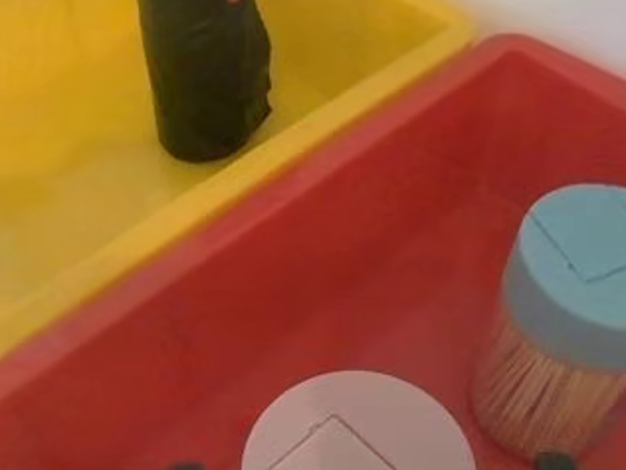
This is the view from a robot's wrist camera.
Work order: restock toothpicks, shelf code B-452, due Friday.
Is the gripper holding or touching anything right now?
Nothing that can be seen.
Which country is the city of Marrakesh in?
Marrakesh is in Morocco.
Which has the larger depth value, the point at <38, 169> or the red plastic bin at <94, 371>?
point at <38, 169>
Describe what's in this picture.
A red bin holds a clear container of thin wooden sticks with a blue-grey lid and an item with a pale pinkish round top, next to a yellow bin with a black wrapped object in it.
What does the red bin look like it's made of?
It looks like it's made of plastic.
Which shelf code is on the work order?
The shelf code is B-452.
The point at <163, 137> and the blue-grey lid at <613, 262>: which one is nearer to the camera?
blue-grey lid at <613, 262>
